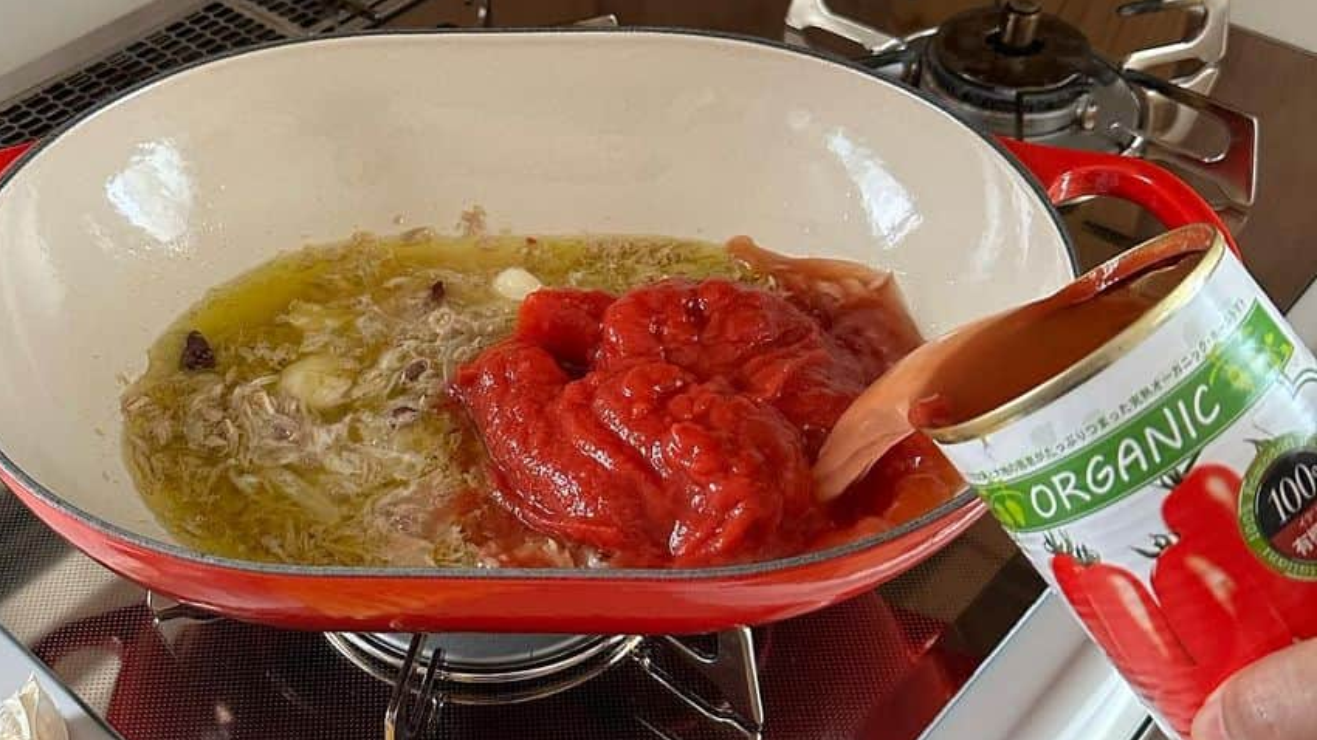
Input: Compute the depth of the burner cap in camera coordinates. Give it in centimeters.
Output: 78.8
Input: need distance the burner cap located at x=1015, y=64 to the white enamel pan interior located at x=434, y=164
Give it in centimeters.
Output: 18.8
Input: How far from the camera would you say the white enamel pan interior is? Give it in centimeters.
Output: 74.6
